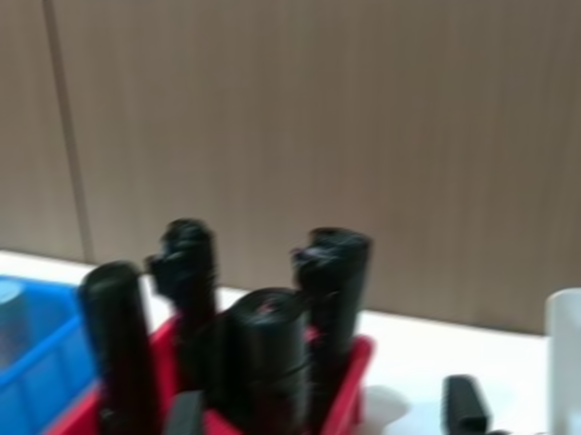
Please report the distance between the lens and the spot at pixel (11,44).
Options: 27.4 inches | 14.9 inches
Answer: 27.4 inches
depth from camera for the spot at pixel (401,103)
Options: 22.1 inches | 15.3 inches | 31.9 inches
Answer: 22.1 inches
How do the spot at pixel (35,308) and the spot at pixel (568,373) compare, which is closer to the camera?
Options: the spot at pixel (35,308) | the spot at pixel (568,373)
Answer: the spot at pixel (568,373)
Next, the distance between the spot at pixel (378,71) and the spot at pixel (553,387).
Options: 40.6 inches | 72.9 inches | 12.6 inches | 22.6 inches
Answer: 12.6 inches
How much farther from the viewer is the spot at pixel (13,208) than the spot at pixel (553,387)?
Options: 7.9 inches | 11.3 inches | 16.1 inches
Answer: 16.1 inches
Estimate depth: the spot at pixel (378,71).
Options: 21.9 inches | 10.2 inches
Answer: 21.9 inches
